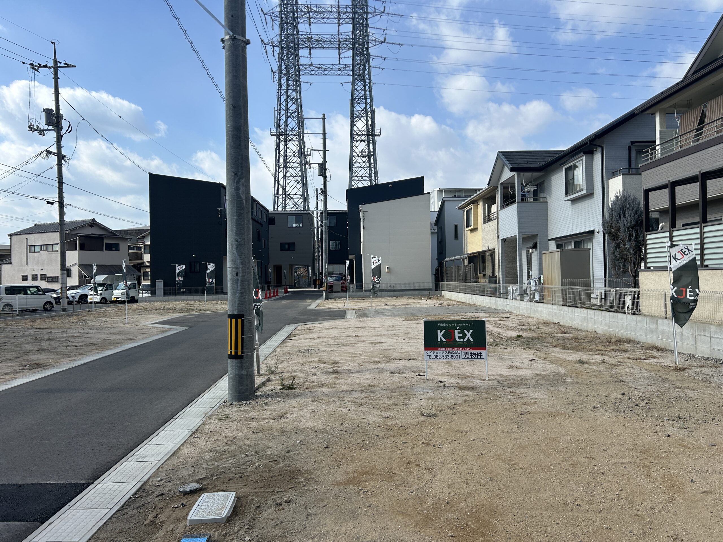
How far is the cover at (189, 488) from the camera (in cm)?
417.3
